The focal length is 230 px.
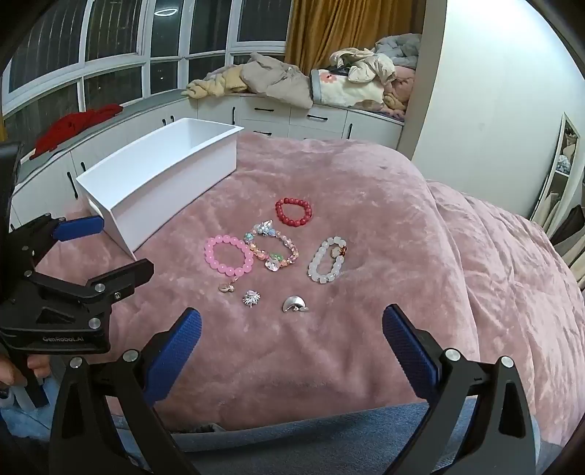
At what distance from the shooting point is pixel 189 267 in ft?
0.89

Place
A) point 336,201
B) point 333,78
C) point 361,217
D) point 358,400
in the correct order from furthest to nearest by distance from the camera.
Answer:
point 333,78 > point 336,201 > point 361,217 > point 358,400

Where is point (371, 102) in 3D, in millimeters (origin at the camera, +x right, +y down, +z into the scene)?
(483, -857, 1117)

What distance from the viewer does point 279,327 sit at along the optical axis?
232 mm

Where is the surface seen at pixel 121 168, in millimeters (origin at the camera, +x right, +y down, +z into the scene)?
(-334, -145, 326)

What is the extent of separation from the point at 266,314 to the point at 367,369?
0.414ft

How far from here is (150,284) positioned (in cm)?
24.4

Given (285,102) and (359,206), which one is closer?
(359,206)

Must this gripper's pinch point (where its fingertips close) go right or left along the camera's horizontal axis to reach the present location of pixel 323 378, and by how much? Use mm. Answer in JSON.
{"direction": "right", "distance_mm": 28}

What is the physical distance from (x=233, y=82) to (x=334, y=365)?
1562 mm

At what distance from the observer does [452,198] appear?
49.8cm

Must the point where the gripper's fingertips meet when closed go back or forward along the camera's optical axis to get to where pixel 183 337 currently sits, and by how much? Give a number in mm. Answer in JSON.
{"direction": "back", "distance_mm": 42}

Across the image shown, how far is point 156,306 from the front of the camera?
0.735 feet

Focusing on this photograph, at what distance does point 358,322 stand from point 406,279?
0.08m

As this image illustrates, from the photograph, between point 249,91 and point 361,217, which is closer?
point 361,217

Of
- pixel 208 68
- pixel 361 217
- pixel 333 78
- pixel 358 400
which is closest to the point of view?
pixel 358 400

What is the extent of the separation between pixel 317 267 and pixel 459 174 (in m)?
1.21

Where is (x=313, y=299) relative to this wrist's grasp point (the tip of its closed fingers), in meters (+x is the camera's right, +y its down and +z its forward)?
(0.024, 0.031, 0.131)

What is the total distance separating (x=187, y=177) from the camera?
13.03 inches

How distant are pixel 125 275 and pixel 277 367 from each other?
15.9cm

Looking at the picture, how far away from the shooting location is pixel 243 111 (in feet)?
4.33

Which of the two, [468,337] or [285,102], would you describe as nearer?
[468,337]

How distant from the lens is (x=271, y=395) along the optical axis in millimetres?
175

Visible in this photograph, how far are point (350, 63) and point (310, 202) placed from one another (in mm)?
1304

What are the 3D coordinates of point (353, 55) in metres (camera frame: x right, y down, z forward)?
(0.386, -1.189, 1.015)

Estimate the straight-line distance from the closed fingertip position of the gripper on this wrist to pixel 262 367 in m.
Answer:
0.11

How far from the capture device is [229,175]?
17.32 inches
